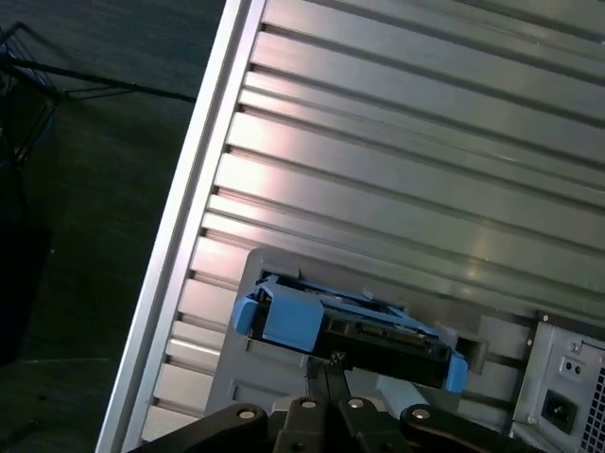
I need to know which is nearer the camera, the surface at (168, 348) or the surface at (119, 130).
The surface at (168, 348)
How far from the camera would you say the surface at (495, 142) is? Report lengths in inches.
13.5 inches
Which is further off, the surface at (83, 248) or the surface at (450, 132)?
The surface at (83, 248)
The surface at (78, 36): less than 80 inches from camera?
Yes
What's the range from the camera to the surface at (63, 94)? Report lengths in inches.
41.8 inches
